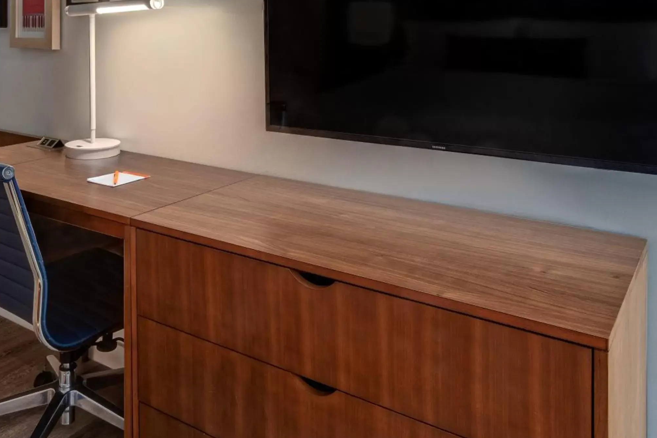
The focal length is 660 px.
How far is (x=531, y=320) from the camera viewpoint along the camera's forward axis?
1052 millimetres

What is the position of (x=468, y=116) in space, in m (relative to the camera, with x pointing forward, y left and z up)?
(1.49, -0.31, 0.23)

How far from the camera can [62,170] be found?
75.7 inches

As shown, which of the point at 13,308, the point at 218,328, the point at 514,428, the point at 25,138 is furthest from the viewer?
the point at 25,138

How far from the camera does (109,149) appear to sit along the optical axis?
2100 millimetres

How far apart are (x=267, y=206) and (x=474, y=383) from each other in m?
0.69

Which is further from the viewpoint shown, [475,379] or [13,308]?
[13,308]

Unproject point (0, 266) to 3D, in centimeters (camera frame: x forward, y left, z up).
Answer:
(165, 84, -12)

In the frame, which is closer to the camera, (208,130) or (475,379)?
(475,379)

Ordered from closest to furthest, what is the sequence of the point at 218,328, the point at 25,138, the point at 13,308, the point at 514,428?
the point at 514,428 → the point at 218,328 → the point at 13,308 → the point at 25,138

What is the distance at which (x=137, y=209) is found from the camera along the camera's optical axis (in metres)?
1.55

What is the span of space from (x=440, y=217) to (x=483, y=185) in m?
0.15

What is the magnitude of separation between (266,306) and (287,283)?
0.25ft

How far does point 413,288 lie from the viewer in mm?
1148

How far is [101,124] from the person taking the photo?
2300mm

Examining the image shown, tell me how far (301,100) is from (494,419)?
935mm

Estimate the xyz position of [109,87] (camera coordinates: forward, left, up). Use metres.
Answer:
(2.24, 0.76, 0.46)

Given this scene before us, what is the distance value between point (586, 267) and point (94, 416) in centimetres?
157

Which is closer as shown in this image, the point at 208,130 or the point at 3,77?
the point at 208,130

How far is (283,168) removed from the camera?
1.90 m

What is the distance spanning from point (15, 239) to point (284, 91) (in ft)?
2.53

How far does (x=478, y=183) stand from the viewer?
1.62 m

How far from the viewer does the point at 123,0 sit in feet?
6.24
